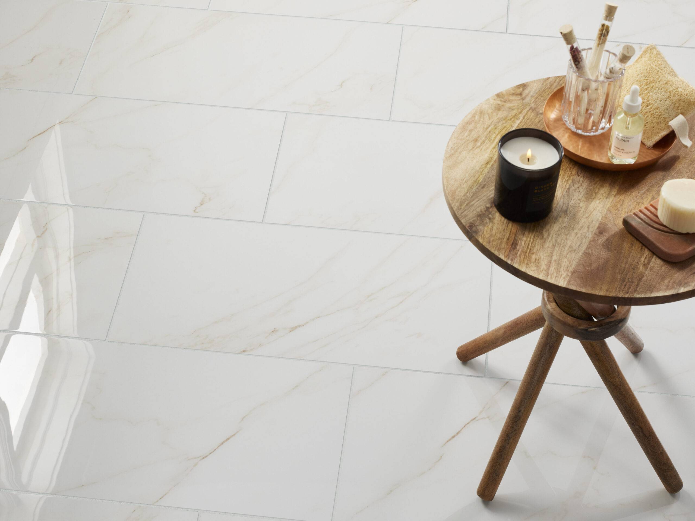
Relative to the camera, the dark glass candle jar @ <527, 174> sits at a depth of 1.1 m.
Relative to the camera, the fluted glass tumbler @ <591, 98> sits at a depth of 1.2 m.
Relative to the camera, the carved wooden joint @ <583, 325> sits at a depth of 1.3 m.
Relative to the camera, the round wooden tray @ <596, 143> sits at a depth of 1.3 m.
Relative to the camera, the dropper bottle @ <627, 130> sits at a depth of 1.2 m.
